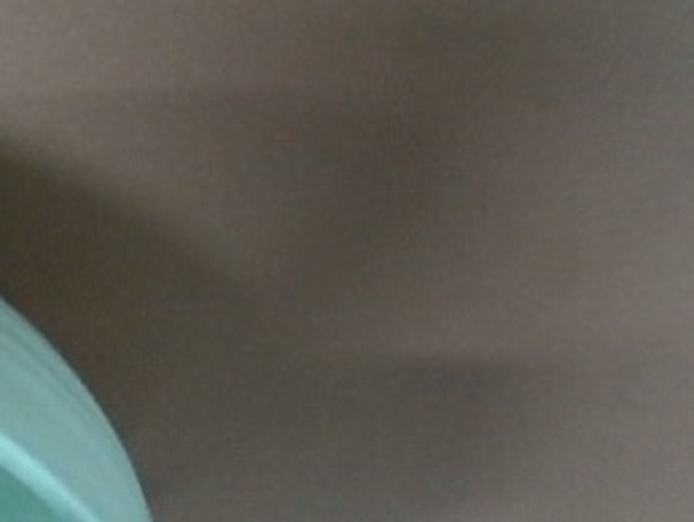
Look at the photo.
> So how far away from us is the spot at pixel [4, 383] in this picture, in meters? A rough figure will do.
0.12 meters.
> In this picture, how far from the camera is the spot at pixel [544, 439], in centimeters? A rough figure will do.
19 centimeters.
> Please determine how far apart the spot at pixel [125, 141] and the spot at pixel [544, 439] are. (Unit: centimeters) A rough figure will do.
9 centimeters.
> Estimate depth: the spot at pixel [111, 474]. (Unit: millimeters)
129 millimeters.
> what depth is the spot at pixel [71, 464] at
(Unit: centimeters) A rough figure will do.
12 centimeters.
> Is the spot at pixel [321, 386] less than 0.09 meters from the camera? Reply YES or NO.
NO.
